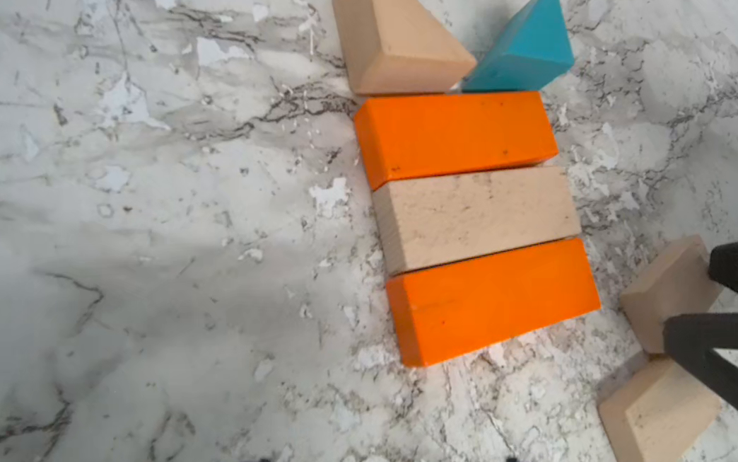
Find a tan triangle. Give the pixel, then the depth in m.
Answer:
(392, 30), 0.159 m

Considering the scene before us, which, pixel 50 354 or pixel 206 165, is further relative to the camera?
pixel 206 165

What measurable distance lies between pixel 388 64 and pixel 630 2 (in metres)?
0.212

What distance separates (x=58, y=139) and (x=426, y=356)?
4.91 inches

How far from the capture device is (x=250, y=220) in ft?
0.504

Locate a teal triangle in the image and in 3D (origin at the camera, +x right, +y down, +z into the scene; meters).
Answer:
[521,44], at (0.061, -0.070, 0.186)

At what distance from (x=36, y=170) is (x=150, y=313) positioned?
0.048 meters

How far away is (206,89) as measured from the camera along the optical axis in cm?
15.6

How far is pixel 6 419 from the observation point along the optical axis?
0.118m

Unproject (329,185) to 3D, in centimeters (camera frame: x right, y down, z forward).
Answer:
(-1.4, -1.5, 16.9)

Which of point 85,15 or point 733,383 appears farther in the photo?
point 733,383

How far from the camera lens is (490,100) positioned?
19.1cm

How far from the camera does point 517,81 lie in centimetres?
20.4

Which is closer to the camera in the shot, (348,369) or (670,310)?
(348,369)

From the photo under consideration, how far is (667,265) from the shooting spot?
21.9cm

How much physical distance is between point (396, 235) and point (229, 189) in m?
0.056

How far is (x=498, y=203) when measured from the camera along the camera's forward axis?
185 mm

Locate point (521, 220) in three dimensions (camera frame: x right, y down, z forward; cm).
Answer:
(6.1, -0.4, 18.8)

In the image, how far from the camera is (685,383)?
202mm
